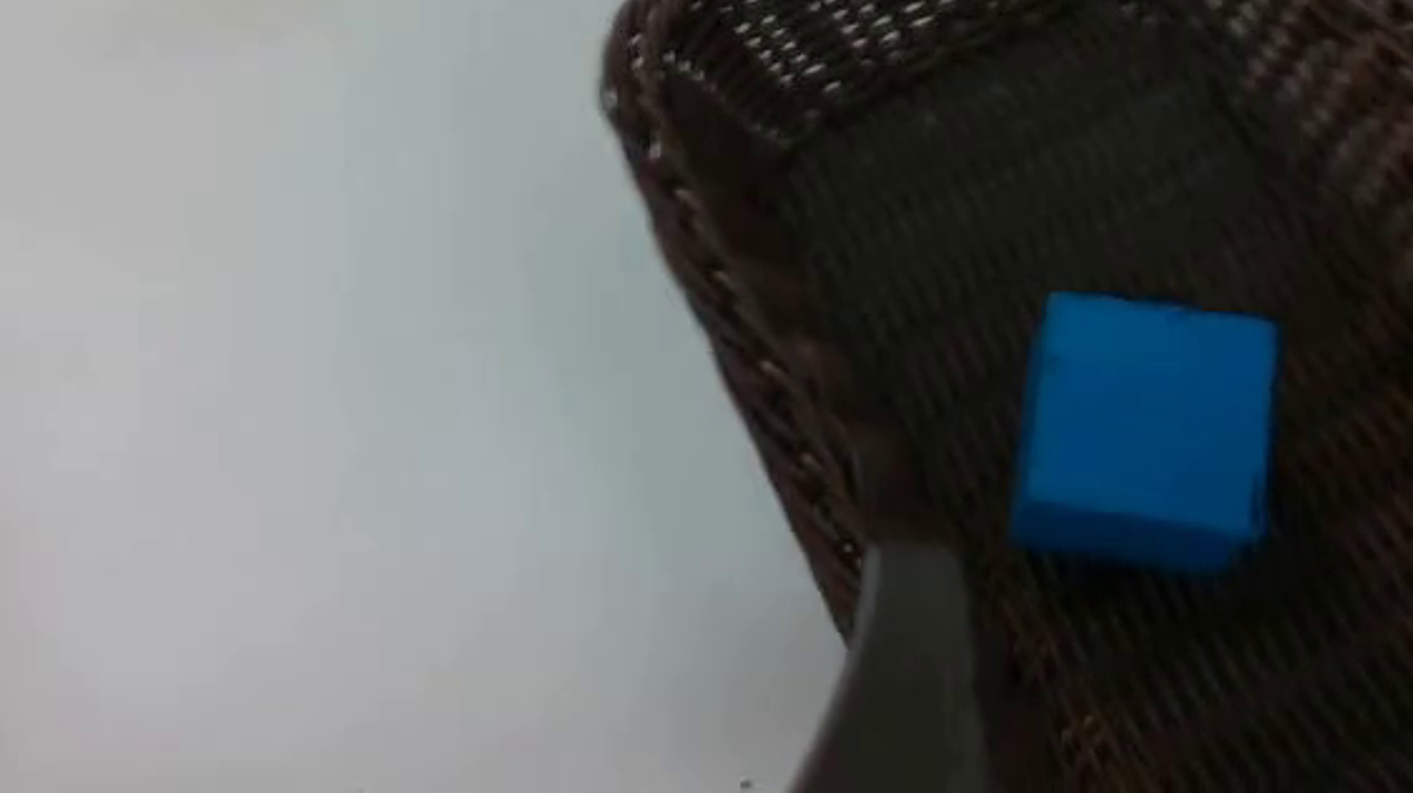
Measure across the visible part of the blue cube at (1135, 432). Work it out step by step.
True span ~ 5.3 cm
Edge pixels: (1022, 420), (1272, 447)
Span in the image = sqrt((1272 - 1022)**2 + (447 - 420)**2) = 251 px
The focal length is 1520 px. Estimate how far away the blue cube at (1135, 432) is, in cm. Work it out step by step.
Depth = focal length * true span / span in the image = 1520 * 5.3 / 251 = 32.1 cm
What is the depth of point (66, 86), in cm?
44.8
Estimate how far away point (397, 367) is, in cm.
41.1
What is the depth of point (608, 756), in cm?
36.9
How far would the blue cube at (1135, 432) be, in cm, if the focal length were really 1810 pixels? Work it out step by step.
Depth = focal length * true span / span in the image = 1810 * 5.3 / 251 = 38.2 cm
